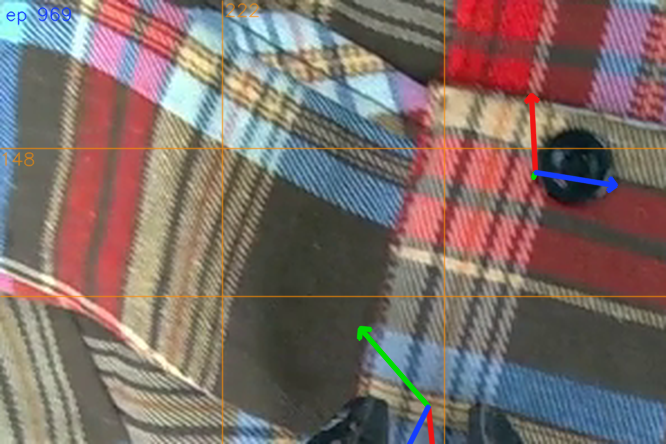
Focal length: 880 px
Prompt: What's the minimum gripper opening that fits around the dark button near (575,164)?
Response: 1.3 cm

